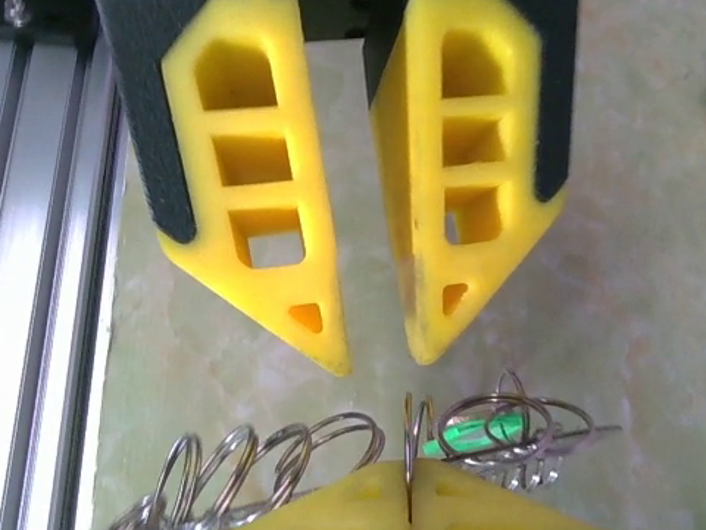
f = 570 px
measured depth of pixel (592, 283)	12.3 inches
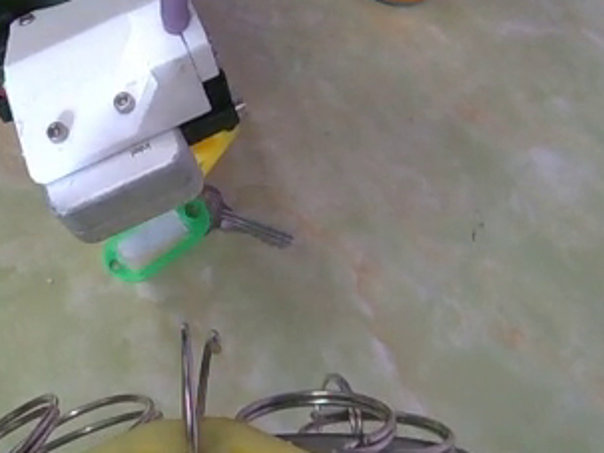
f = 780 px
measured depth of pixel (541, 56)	17.8 inches
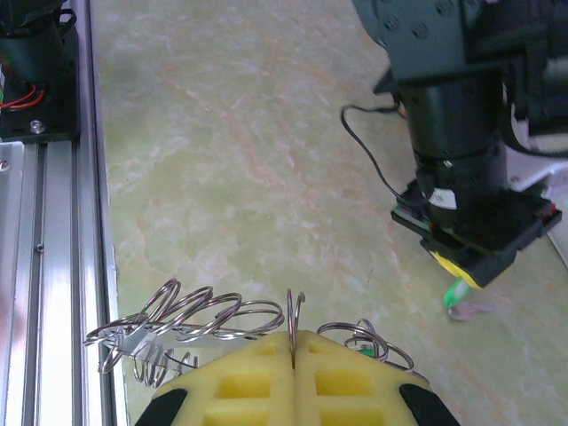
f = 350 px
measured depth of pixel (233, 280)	12.0 inches
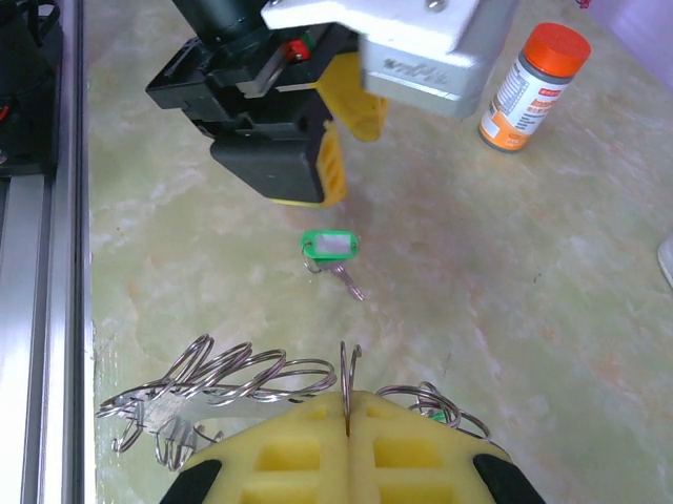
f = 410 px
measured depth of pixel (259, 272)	11.8 inches
